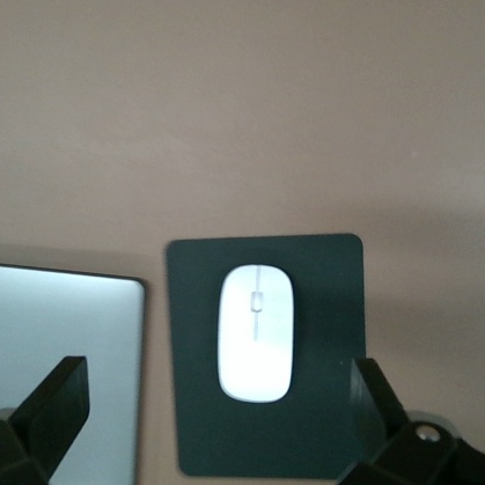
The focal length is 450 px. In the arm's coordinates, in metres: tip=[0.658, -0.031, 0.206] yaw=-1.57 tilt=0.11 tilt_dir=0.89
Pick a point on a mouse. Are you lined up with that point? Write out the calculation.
Mouse: pixel (256, 305)
Spot straight below the gripper: (256, 287)
Error right in the image ≈ 0.000 m
Error up in the image ≈ -0.014 m
Image right, in the arm's axes = (cos(yaw), sin(yaw)) = (cos(-1.57), sin(-1.57)) = (0.001, -1.000)
Image up, in the arm's axes = (-sin(yaw), cos(yaw)) = (1.000, 0.001)
Move = error right × image right + error up × image up = 0.000 × (0.001, -1.000) + (-0.014) × (1.000, 0.001) = (-0.014, 0.000) m
Goal = tip + move = (0.658, -0.031) + (-0.014, 0.000) = (0.644, -0.031) m
Length of the move = √((-0.014)² + 0.000²) = 0.014 m
Lined up (within 0.02 m)? 0.014 < 0.02, so yes
